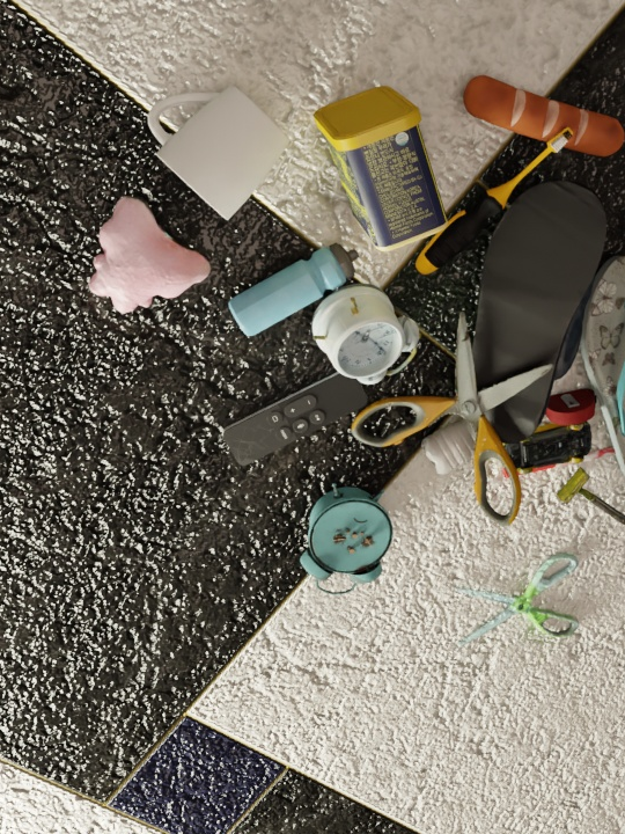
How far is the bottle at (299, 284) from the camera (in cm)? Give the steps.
Endpoints: (235, 321), (354, 254)
Actual span: about 13.0 cm
Span in the image = sqrt((354 - 235)^2 + (321 - 254)^2) = 137 px
Focal length: about 1060 px
Depth = focal length * actual span / span in the image = 1060 * 13.0 / 137 = 100.6 cm
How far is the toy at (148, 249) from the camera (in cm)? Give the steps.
Endpoints: (116, 203), (203, 280)
Actual span: about 10.4 cm
Span in the image = sqrt((203 - 116)^2 + (280 - 203)^2) = 116 px
Depth = focal length * actual span / span in the image = 1060 * 10.4 / 116 = 95.0 cm
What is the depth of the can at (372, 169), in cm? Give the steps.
Endpoints: (358, 92), (419, 239)
Actual span: about 14.0 cm
Span in the image = sqrt((419 - 358)^2 + (239 - 92)^2) = 159 px
Depth = focal length * actual span / span in the image = 1060 * 14.0 / 159 = 93.3 cm
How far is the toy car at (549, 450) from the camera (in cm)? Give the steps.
Endpoints: (510, 456), (591, 438)
Actual span: about 9.0 cm
Span in the image = sqrt((591 - 510)^2 + (456 - 438)^2) = 83 px
Depth = focal length * actual span / span in the image = 1060 * 9.0 / 83 = 114.9 cm
